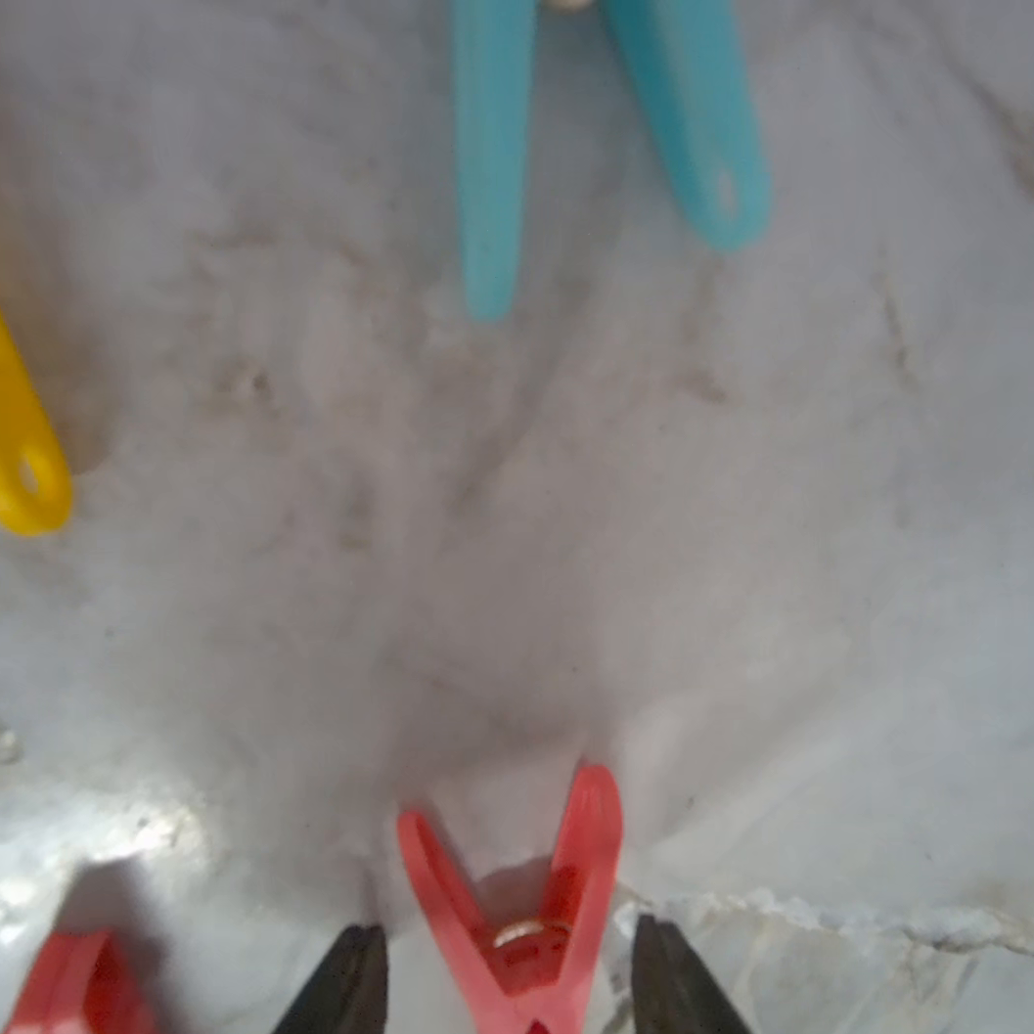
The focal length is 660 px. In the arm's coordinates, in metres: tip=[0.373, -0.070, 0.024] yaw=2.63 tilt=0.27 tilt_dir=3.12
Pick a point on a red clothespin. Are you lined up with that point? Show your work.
Red clothespin: pixel (518, 975)
Spot straight below the gripper: (517, 956)
Offset right in the image ~ 0.000 m
Offset up in the image ~ -0.004 m
Image right, in the arm's axes = (cos(yaw), sin(yaw)) = (cos(2.63), sin(2.63)) = (-0.872, 0.490)
Image up, in the arm's axes = (-sin(yaw), cos(yaw)) = (-0.490, -0.872)
Move = offset right * image right + offset up * image up = 0.000 * (-0.872, 0.490) + (-0.004) * (-0.490, -0.872) = (0.002, 0.003) m
Target = tip + move = (0.373, -0.070) + (0.002, 0.003) = (0.375, -0.067) m
Length of the move = sqrt(0.002**2 + 0.003**2) = 0.004 m
Lined up (within 0.02 m)? 0.004 < 0.02, so yes
